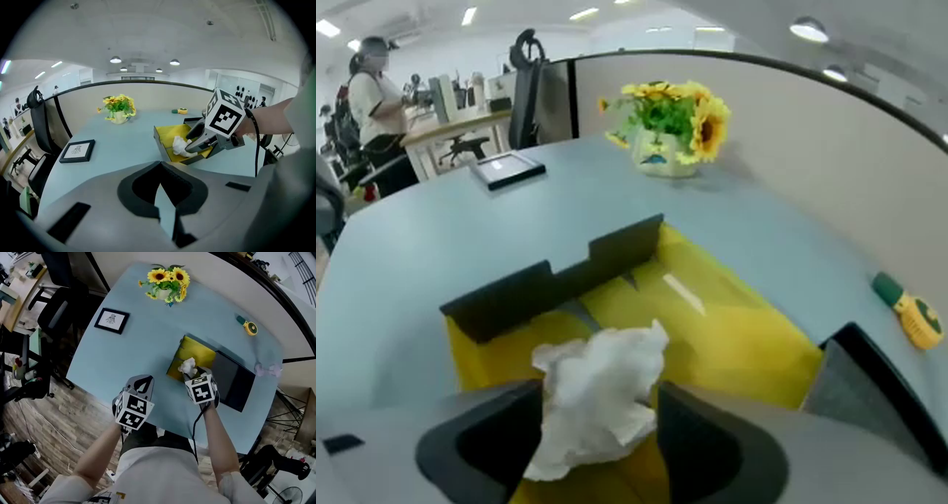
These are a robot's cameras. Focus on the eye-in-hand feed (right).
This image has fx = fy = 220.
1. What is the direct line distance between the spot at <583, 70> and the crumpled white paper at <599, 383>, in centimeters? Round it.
about 103 centimeters
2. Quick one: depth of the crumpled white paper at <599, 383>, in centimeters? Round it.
about 10 centimeters
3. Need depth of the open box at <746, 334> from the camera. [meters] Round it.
about 0.16 meters
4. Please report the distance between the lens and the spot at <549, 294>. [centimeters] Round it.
about 16 centimeters
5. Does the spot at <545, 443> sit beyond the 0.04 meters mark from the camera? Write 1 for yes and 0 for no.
1
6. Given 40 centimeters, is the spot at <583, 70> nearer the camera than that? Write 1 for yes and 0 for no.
0
